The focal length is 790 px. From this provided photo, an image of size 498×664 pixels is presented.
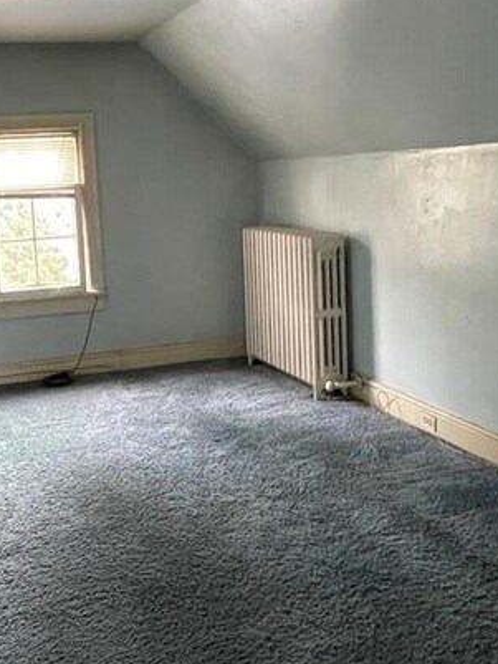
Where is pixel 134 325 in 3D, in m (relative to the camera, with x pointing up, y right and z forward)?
(0.05, -0.80, 5.45)

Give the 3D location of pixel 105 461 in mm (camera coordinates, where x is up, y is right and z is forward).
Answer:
(-614, -695, 3764)

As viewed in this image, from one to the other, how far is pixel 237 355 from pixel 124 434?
5.74 feet

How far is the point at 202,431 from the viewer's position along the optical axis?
417cm

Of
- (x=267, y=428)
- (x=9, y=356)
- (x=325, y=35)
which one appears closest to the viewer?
(x=325, y=35)

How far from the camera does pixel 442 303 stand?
3943 millimetres

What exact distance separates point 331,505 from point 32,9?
112 inches

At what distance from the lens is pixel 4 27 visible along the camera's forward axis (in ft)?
14.0

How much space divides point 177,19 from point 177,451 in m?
2.36

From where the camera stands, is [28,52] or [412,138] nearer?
[412,138]

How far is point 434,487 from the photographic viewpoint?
3.43 metres

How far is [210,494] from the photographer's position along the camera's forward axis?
3.37m

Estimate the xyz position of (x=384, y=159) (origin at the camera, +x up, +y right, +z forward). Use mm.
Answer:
(918, 707, 4233)

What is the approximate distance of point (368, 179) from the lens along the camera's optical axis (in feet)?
14.5

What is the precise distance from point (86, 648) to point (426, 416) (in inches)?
91.9

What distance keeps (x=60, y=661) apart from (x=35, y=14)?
127 inches

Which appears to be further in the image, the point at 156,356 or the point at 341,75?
the point at 156,356

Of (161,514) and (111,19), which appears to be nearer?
(161,514)

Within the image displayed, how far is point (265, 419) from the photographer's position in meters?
4.35

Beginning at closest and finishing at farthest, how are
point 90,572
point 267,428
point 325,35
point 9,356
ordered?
1. point 90,572
2. point 325,35
3. point 267,428
4. point 9,356

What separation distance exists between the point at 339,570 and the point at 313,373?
2.05m

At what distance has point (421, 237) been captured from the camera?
402 cm

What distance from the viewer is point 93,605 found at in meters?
2.53
